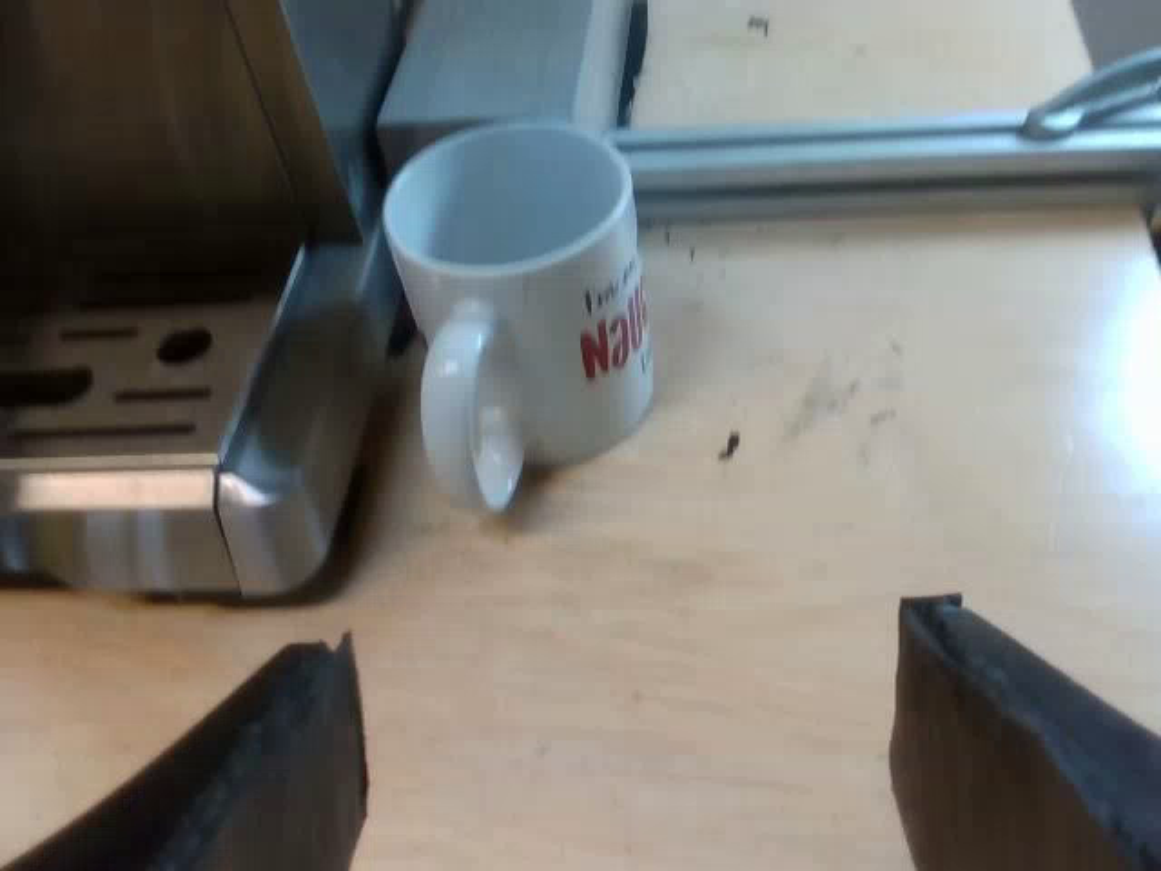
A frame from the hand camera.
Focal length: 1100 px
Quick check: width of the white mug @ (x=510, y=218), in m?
About 0.075 metres
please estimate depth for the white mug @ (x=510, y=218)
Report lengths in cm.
About 40.3 centimetres
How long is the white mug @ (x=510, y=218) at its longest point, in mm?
About 119 millimetres
